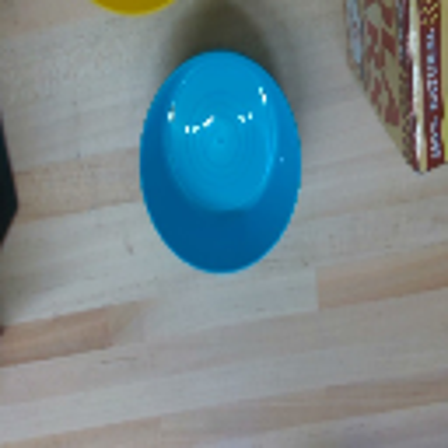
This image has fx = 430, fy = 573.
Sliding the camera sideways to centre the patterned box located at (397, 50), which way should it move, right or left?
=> right
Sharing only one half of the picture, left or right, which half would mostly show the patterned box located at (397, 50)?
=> right
